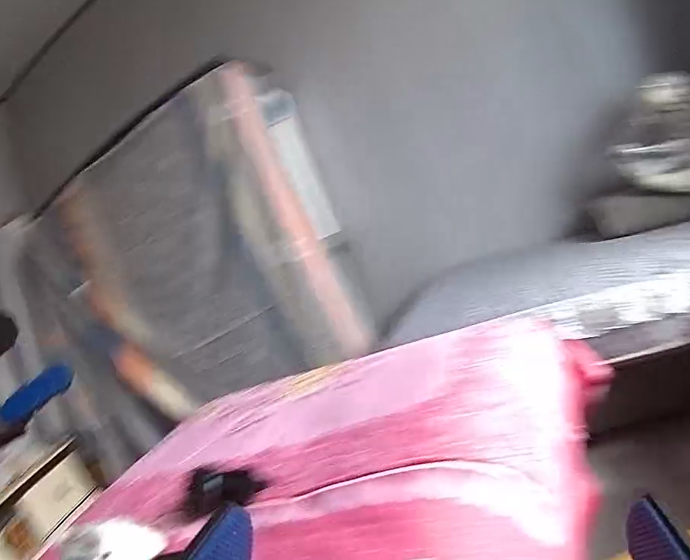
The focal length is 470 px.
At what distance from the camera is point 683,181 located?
1.410m

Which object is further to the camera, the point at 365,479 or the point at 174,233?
the point at 174,233

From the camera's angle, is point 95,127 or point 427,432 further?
point 95,127

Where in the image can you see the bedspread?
[401, 432]

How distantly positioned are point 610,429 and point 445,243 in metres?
1.156

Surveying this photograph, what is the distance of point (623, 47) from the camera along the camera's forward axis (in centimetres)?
161.2

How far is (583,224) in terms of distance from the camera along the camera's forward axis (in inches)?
72.25

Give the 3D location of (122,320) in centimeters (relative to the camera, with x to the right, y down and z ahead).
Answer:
(-104.3, 14.0, 201.3)

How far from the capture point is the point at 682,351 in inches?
35.54

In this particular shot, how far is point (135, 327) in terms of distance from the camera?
6.547ft

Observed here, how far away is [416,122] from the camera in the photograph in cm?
197.5

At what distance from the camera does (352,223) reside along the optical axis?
7.043 ft

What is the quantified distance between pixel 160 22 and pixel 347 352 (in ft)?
7.080

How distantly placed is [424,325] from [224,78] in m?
1.194

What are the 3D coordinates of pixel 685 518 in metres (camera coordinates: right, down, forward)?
(0.696, 0.475, 0.689)

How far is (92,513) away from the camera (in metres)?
0.629

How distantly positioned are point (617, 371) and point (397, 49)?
5.378 ft

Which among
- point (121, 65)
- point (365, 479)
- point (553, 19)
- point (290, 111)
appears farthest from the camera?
point (121, 65)
